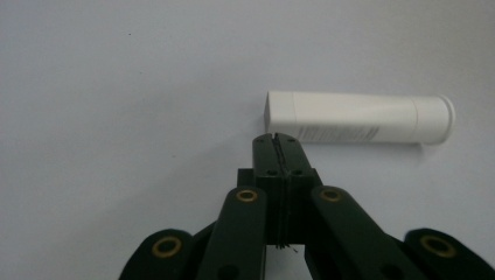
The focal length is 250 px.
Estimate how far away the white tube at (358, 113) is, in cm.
13.0
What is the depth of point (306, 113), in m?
0.125
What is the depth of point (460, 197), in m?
0.127
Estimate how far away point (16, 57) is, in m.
0.143
